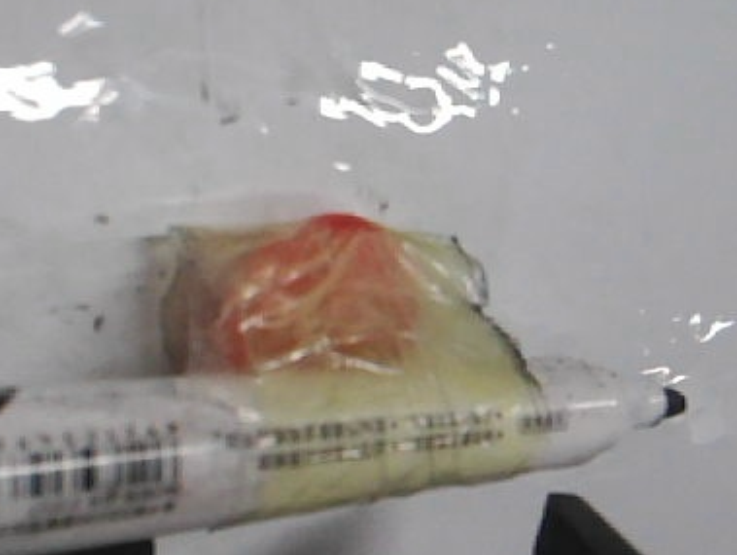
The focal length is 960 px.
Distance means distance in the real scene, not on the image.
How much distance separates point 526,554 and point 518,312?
1.98 inches

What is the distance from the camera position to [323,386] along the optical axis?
0.352 ft

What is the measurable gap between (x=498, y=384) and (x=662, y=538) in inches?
3.94

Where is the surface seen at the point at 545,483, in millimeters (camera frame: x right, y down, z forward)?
(32, 37, 174)

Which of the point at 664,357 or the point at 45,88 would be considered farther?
the point at 664,357

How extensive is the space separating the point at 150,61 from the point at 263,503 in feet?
0.17

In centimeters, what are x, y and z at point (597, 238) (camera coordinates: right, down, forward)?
(3.8, -0.6, 16.1)

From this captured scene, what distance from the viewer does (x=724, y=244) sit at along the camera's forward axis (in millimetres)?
182

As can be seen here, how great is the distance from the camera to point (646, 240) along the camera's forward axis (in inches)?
6.65

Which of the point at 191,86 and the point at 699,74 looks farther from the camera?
the point at 699,74

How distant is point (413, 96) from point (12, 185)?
5.4cm

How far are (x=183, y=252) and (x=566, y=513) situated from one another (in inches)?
2.10

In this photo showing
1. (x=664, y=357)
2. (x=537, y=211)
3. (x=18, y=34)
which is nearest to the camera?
(x=18, y=34)

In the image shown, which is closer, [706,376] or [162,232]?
[162,232]

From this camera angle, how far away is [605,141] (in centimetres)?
15.5

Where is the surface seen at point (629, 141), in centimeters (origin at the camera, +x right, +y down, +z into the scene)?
(4.2, -2.2, 15.8)

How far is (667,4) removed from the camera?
153 mm

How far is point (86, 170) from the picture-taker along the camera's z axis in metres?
0.11

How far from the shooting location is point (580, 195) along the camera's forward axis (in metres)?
0.15

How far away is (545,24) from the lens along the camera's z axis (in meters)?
0.14

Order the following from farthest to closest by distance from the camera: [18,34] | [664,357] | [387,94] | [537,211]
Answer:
1. [664,357]
2. [537,211]
3. [387,94]
4. [18,34]

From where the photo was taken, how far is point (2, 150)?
10.2 centimetres

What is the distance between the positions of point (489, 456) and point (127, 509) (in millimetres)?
48
